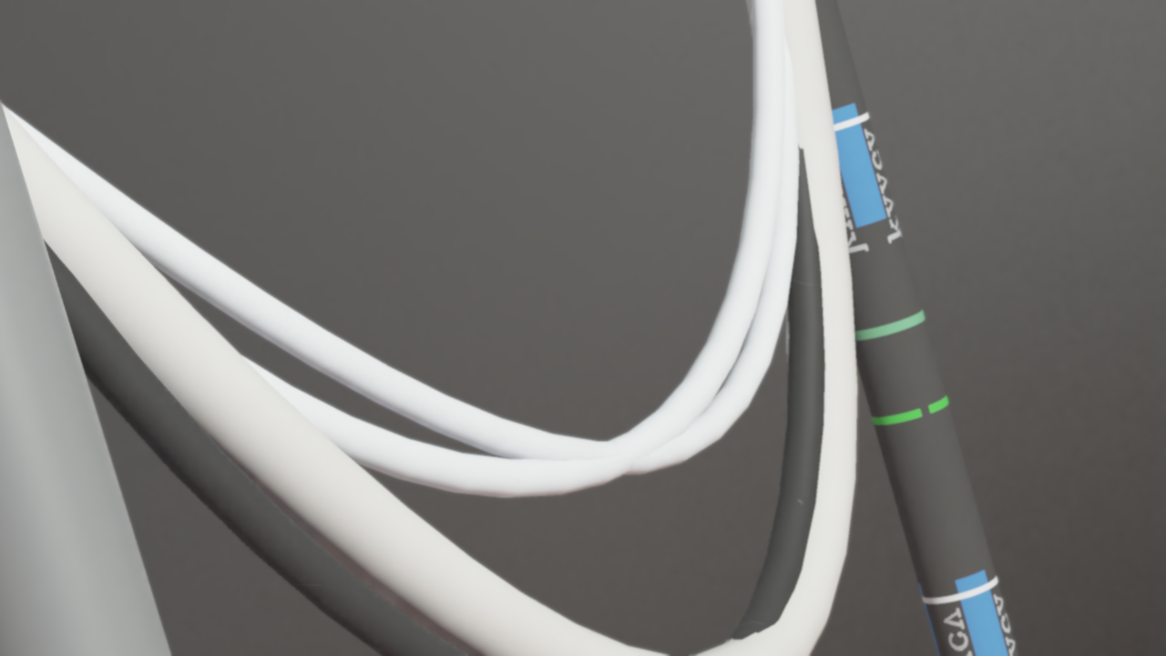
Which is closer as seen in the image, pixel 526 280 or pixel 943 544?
pixel 943 544

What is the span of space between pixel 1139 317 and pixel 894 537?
0.347 feet

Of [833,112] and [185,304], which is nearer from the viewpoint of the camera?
[185,304]

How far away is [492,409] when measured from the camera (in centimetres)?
117.6

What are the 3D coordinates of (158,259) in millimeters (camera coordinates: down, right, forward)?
(-10, -60, 515)

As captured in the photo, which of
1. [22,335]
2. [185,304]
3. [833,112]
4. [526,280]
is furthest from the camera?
[526,280]

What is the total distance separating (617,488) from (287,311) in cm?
64.7

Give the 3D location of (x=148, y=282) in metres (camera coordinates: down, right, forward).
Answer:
(-0.006, -0.059, 0.501)

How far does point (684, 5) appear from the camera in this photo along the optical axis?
1.16 m

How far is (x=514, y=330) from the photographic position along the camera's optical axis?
117.3cm

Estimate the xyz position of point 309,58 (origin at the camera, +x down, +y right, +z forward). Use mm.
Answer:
(-85, -87, 1161)

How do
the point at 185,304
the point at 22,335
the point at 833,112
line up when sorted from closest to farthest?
the point at 22,335
the point at 185,304
the point at 833,112

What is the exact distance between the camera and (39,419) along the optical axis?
0.47m

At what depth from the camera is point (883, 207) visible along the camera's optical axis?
2.402ft

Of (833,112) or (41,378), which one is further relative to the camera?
(833,112)

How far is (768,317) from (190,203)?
1.659 ft

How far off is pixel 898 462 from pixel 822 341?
0.154 ft

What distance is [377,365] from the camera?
0.56 m

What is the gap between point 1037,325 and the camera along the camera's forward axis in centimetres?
117.7

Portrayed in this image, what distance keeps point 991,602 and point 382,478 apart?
46.0cm

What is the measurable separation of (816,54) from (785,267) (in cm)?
4.9

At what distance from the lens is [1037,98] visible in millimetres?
1168

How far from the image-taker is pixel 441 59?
1.16 m
